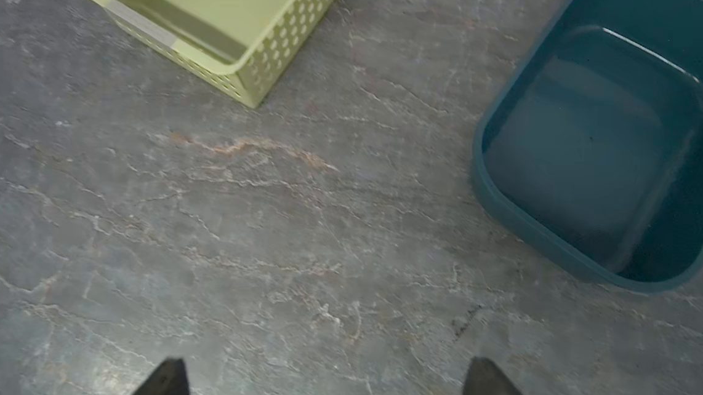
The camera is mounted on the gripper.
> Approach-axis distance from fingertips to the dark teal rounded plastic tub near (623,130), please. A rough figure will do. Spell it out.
Twenty-seven centimetres
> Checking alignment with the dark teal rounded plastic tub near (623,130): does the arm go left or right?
Right
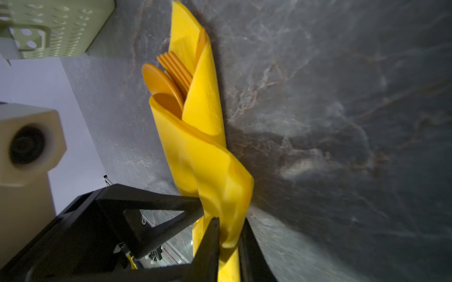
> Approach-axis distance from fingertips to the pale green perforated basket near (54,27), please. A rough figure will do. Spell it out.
Twelve centimetres
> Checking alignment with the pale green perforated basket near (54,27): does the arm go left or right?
Left
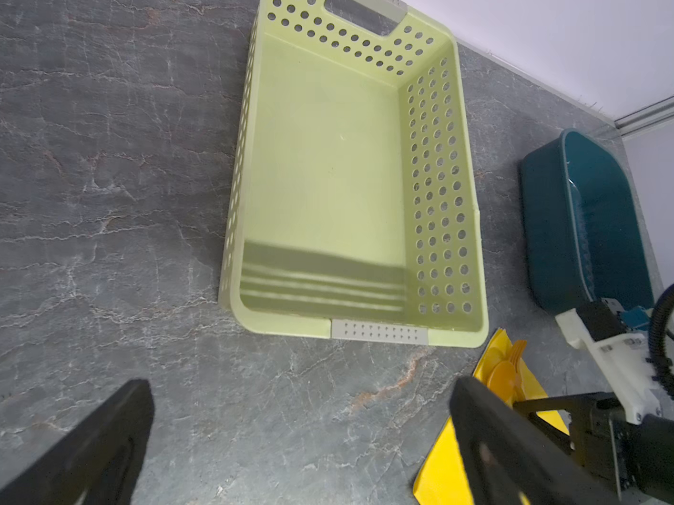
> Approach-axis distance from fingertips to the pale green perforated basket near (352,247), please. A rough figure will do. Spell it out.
Twenty-one centimetres
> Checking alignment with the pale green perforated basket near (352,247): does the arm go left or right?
Right
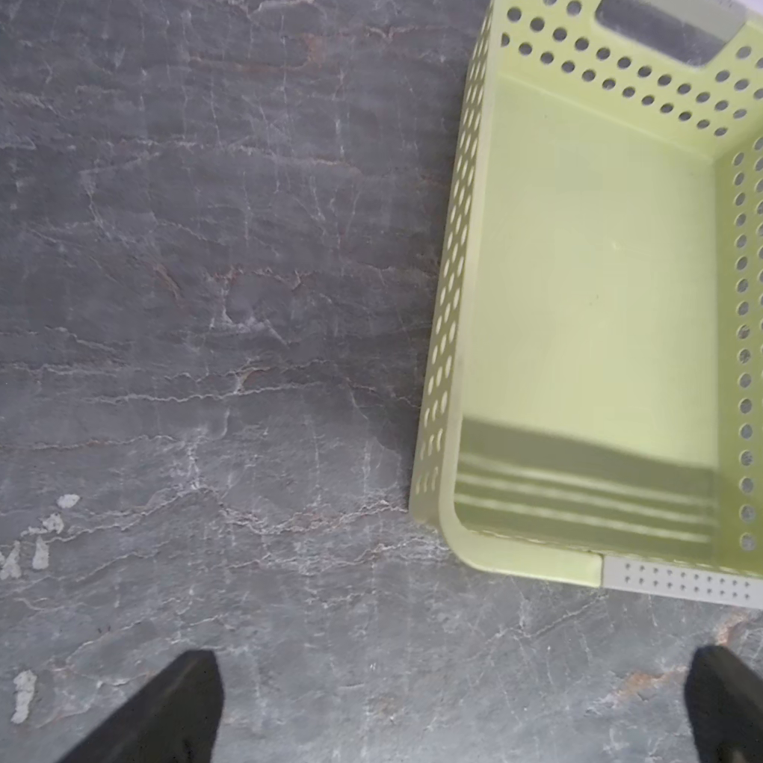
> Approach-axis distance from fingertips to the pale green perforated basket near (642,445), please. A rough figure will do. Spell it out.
Nineteen centimetres
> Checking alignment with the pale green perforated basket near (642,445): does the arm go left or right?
Right
